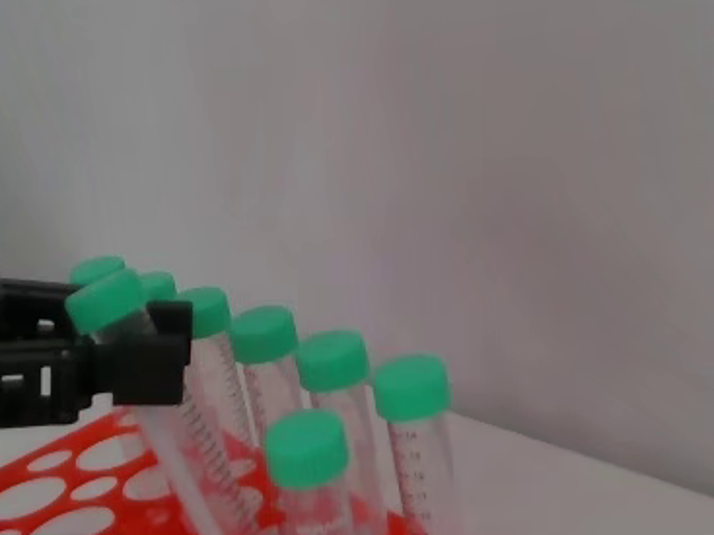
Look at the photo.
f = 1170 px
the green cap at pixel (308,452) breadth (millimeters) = 23
